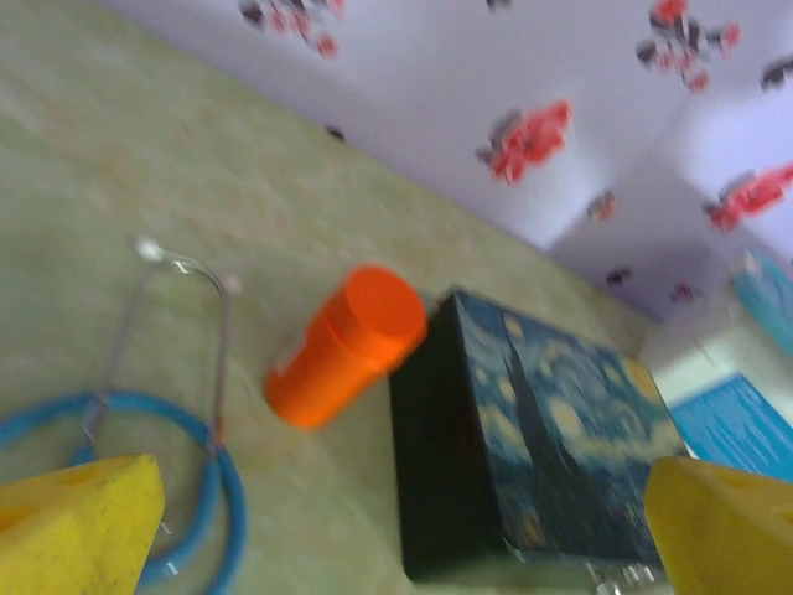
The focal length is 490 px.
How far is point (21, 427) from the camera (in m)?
0.221
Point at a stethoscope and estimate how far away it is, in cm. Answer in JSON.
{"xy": [105, 399], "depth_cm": 24.8}
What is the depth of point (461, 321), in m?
0.328
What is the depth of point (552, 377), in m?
0.351
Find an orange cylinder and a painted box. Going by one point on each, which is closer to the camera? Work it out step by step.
Orange cylinder: pixel (369, 325), depth ≈ 24.2 cm
Painted box: pixel (533, 430), depth ≈ 30.4 cm
Compare the depths: 24.2 < 30.4
Closer to the camera: orange cylinder
